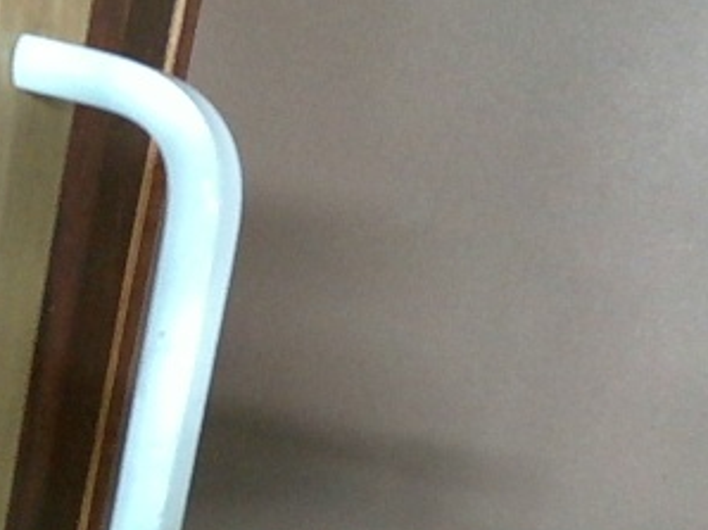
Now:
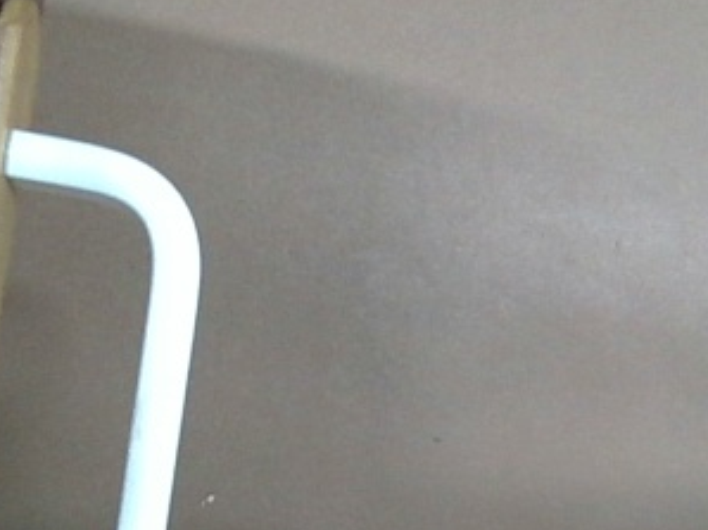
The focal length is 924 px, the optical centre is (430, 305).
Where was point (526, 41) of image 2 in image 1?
out of view
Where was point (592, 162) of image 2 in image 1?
out of view
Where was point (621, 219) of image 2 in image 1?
out of view
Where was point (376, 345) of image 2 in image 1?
out of view
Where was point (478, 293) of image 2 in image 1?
out of view
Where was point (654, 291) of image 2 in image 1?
out of view
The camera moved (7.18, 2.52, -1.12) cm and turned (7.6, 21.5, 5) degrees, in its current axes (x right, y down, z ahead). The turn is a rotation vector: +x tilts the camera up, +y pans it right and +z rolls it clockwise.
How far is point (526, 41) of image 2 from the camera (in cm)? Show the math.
Same point in image 1: out of view, so can't triangulate
Estimated depth ≈ 32.4 cm
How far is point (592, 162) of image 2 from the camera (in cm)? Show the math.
Same point in image 1: out of view, so can't triangulate
Estimated depth ≈ 33.0 cm
